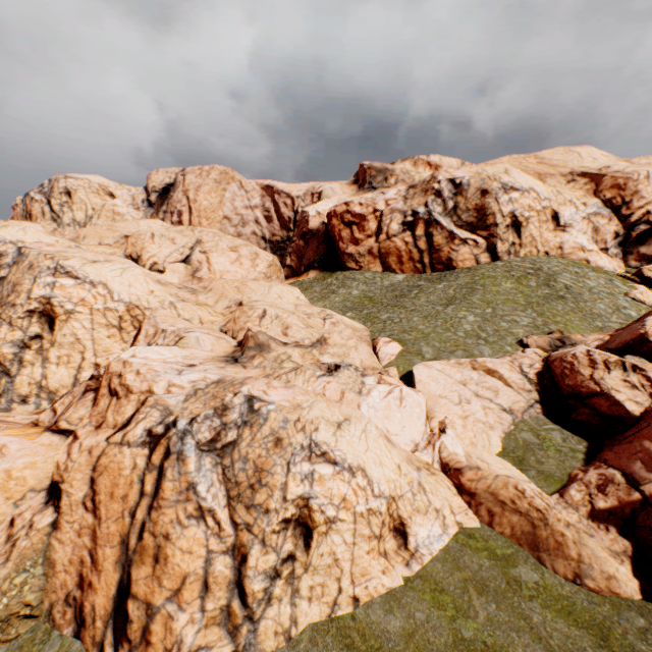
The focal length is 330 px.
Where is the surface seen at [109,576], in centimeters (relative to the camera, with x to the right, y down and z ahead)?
(-791, 914, 1191)

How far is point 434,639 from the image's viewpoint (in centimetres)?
1074

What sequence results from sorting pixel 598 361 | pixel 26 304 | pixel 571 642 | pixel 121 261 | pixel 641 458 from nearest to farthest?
pixel 571 642 → pixel 641 458 → pixel 598 361 → pixel 26 304 → pixel 121 261

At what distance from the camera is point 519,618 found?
11.0 metres

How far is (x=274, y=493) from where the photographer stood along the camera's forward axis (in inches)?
463

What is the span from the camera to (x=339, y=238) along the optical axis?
5381cm

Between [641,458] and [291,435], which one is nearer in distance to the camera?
[291,435]

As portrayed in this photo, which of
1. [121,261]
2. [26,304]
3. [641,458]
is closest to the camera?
[641,458]

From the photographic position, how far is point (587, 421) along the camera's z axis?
2008cm

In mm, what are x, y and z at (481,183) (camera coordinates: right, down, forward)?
(21728, -19876, 45594)

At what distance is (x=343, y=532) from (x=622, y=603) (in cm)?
957

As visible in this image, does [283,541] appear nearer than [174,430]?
Yes

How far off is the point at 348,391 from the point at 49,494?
14664 millimetres

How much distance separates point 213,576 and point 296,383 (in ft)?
31.4

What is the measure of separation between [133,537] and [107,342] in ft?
63.9

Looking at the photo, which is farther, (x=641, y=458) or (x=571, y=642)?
(x=641, y=458)

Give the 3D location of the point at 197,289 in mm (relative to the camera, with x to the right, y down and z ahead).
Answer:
(-15294, -4292, 38688)

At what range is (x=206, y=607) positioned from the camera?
10781 millimetres

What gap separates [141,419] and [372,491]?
10237 millimetres

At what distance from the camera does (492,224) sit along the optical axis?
45000mm

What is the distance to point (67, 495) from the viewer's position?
44.0 ft

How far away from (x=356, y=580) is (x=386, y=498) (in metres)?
3.03

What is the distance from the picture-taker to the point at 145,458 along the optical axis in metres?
12.9
